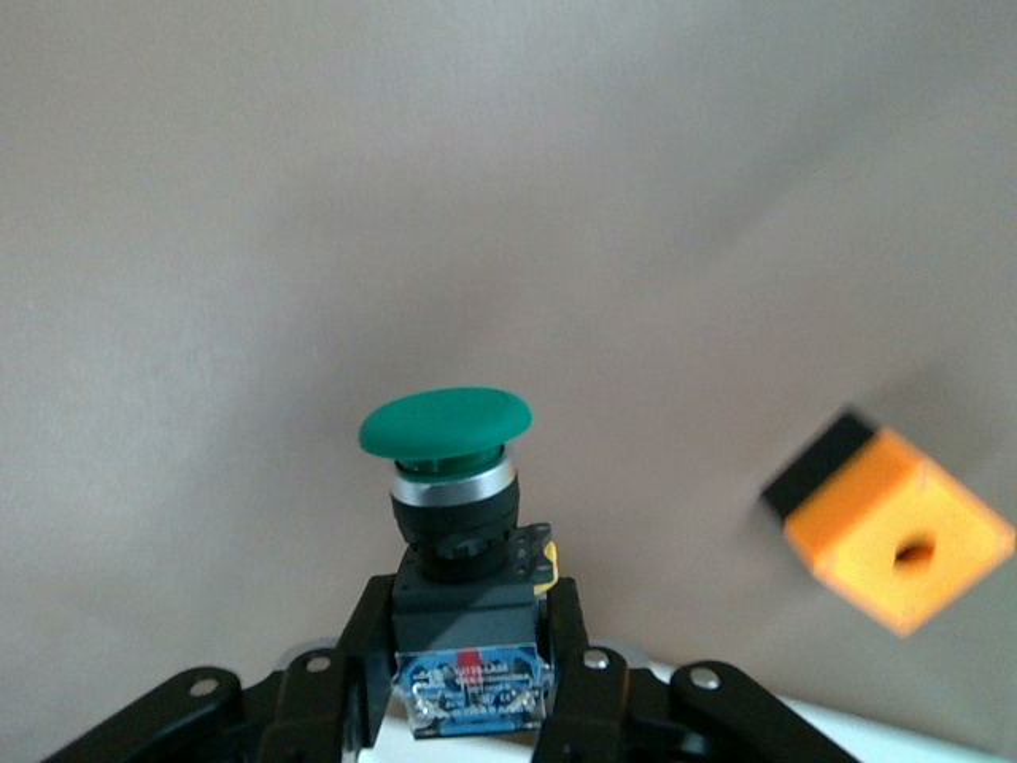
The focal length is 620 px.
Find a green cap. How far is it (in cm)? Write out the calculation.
Pixel: (442, 433)
Endpoints: (359, 432), (522, 432)
Size in pixels = 522 − 359 = 163 px
True size ≈ 3.5 cm
Distance = focal length × true size / size in pixels = 620 × 3.5 / 163 = 13.3 cm
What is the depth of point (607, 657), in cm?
11.6
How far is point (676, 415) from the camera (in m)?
0.328
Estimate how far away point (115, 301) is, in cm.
28.1
